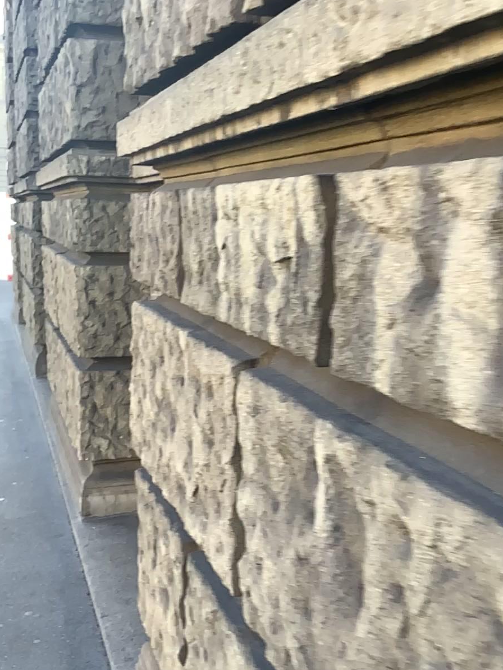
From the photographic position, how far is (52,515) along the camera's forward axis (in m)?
4.45

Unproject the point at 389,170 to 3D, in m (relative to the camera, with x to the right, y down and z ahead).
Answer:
(0.14, -0.17, 0.92)

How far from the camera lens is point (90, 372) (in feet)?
14.5

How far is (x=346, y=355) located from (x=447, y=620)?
1.13 ft

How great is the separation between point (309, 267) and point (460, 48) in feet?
1.43

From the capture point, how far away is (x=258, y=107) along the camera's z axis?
1296 mm

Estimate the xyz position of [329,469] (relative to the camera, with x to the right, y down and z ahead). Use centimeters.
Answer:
(10, 17, 110)

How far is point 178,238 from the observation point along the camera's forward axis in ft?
6.31

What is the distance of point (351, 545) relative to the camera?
1048 millimetres

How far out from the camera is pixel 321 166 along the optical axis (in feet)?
3.96

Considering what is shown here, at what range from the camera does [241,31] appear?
1.36 metres

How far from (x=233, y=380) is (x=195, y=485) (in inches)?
15.7

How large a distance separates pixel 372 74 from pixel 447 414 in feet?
1.28

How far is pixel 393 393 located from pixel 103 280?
3.46m

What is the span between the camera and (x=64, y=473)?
497cm

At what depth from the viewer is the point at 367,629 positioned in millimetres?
1017

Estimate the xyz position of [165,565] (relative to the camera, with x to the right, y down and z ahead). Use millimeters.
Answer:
(-210, 568, 2199)
